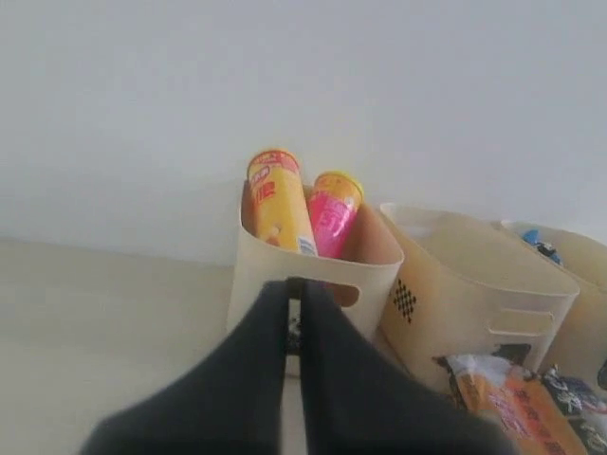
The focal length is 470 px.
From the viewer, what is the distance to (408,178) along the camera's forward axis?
2.192ft

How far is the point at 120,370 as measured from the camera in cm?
45.3

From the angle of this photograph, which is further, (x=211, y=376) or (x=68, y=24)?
(x=68, y=24)

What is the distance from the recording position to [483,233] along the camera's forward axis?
26.23 inches

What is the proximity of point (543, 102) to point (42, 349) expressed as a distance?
674 mm

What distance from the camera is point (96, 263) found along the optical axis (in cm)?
63.7

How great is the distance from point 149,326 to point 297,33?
0.385 metres

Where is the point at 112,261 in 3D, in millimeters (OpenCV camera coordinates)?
(-261, 76, 652)

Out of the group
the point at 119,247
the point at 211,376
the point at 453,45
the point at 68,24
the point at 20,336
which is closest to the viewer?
the point at 211,376

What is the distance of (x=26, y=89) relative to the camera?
0.561 meters

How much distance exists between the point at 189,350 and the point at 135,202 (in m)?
0.232

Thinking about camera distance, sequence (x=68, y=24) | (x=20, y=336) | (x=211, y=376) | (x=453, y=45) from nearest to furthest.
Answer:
(x=211, y=376), (x=20, y=336), (x=68, y=24), (x=453, y=45)

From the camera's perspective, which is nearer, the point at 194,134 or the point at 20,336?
the point at 20,336

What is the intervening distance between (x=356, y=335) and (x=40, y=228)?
25.69 inches

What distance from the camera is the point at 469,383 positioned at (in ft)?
1.480

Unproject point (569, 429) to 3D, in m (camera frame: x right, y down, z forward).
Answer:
(0.244, 0.203, 0.427)

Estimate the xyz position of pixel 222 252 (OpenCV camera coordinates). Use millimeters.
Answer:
(-114, 67, 681)

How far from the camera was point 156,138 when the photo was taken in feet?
1.977

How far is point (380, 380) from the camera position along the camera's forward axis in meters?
0.072

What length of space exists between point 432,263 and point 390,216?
16.0 cm

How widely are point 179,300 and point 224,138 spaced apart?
0.215m

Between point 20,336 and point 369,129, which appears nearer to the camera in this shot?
point 20,336

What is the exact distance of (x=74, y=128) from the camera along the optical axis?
58.6 cm
